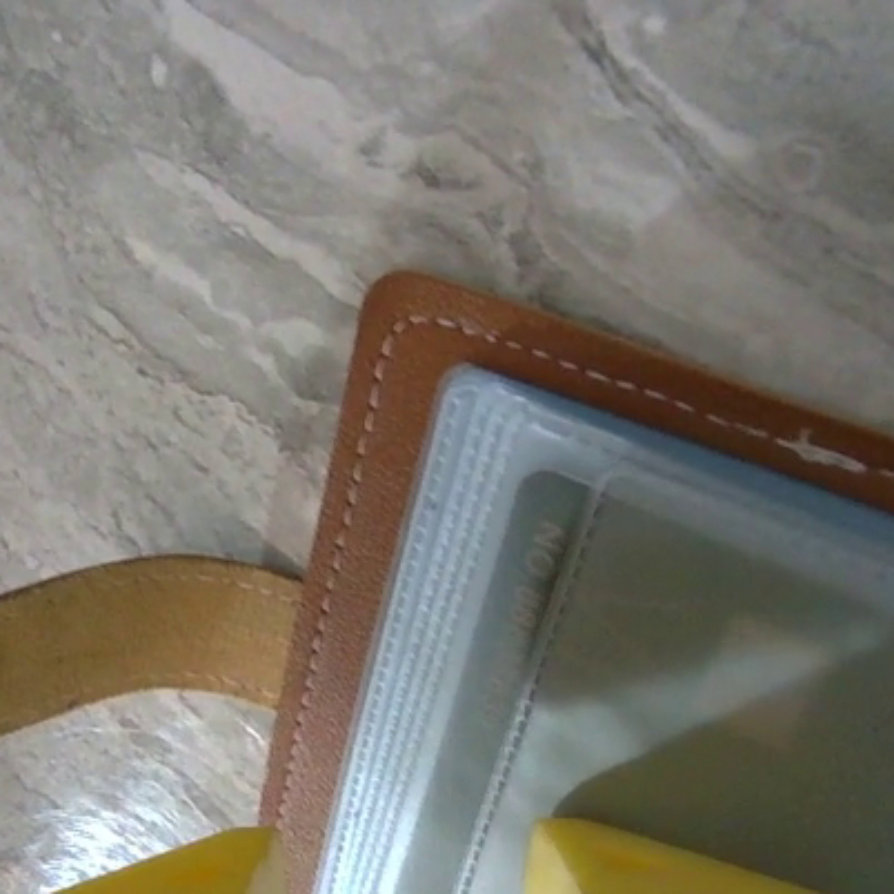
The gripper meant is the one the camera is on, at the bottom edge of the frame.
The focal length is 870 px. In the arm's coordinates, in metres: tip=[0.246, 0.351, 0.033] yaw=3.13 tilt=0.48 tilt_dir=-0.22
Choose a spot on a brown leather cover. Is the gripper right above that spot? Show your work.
Brown leather cover: at (423, 328)
Spot straight below the gripper: (440, 825)
Offset right in the image ≈ -0.005 m
Offset up in the image ≈ 0.054 m
Image right, in the arm's axes = (cos(yaw), sin(yaw)) = (cos(3.13), sin(3.13)) = (-1.000, 0.012)
Image up, in the arm's axes = (-sin(yaw), cos(yaw)) = (-0.012, -1.000)
Move = offset right × image right + offset up × image up = -0.005 × (-1.000, 0.012) + 0.054 × (-0.012, -1.000) = (0.004, -0.054) m
Goal = tip + move = (0.246, 0.351) + (0.004, -0.054) = (0.250, 0.297) m
Distance to move = √(0.004² + (-0.054)²) = 0.054 m
Lined up (within 0.02 m)? 0.054 ≥ 0.02, so no
